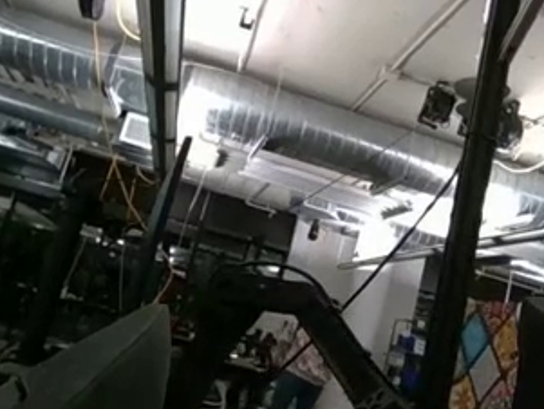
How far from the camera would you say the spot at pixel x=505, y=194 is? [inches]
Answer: 177.9 in
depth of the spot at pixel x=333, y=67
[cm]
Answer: 397.9 cm
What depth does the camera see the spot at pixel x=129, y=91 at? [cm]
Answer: 426.0 cm
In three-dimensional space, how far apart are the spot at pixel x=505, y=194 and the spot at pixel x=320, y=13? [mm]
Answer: 2134 mm
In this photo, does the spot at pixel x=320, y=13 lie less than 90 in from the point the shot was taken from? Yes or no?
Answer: No
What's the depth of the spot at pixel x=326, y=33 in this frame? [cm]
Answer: 364.5 cm
